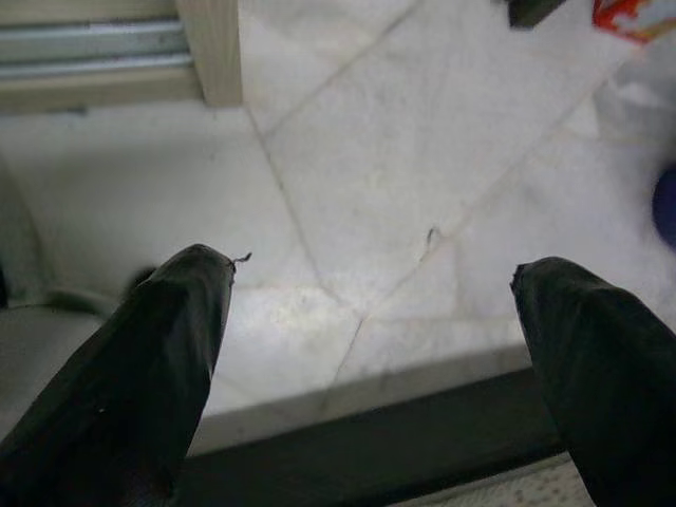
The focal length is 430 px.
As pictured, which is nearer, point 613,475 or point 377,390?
point 613,475

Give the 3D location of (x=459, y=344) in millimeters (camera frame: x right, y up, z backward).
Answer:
(205, -162, -717)

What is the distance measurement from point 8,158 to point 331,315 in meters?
0.476

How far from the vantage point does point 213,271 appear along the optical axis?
8.9cm

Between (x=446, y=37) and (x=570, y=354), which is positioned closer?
(x=570, y=354)

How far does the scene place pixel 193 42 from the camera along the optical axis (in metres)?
0.375

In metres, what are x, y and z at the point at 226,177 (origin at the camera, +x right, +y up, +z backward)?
(-0.161, 0.102, -0.619)

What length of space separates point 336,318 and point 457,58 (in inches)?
17.81

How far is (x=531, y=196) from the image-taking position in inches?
28.94

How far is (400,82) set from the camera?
658 mm

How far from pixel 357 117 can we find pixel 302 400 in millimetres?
439

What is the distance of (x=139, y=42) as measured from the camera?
0.467m

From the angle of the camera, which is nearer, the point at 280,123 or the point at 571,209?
the point at 280,123

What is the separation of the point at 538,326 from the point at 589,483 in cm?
3.0

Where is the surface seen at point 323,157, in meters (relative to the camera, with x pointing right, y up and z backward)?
(-0.021, 0.133, -0.630)

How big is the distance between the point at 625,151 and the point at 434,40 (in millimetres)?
434

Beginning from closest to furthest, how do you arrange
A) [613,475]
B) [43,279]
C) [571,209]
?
[613,475] < [43,279] < [571,209]

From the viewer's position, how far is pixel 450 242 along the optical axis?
0.702m

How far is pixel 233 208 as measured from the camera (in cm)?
61.8

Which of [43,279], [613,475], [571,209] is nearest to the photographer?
[613,475]

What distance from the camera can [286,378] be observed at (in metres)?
0.645

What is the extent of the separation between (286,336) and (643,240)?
711 millimetres

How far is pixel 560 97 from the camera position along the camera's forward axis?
2.399 feet
